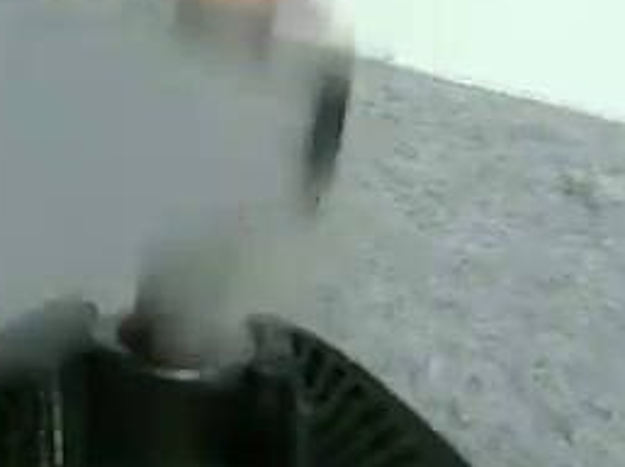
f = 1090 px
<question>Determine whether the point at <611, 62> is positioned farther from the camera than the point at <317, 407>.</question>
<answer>Yes.</answer>
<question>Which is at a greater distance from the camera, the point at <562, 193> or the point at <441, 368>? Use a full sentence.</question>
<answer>Of the point at <562, 193> and the point at <441, 368>, the more remote from the camera is the point at <562, 193>.</answer>
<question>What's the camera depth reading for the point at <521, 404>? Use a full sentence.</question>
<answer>The camera sees the point at <521, 404> at a depth of 294mm.</answer>
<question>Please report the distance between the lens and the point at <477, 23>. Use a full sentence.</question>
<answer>Looking through the camera, the point at <477, 23> is about 474mm away.</answer>
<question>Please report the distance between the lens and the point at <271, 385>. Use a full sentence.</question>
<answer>The point at <271, 385> is at a depth of 117mm.</answer>
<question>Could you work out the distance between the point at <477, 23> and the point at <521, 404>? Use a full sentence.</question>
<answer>Taking depth into account, the point at <477, 23> and the point at <521, 404> are 225mm apart.</answer>
